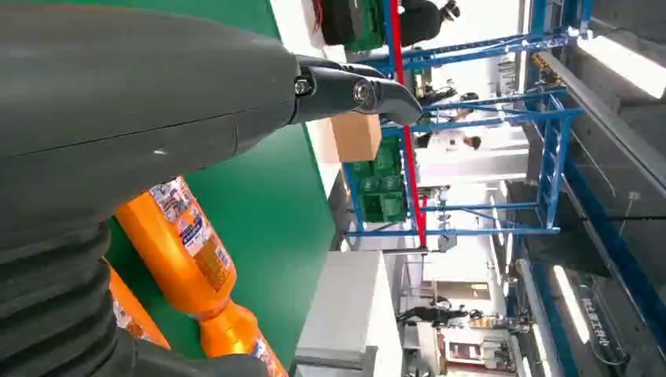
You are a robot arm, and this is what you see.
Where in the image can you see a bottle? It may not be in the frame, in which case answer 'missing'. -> (184,244)
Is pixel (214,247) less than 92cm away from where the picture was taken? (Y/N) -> Y
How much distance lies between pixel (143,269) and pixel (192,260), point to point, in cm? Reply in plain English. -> ~6.0cm
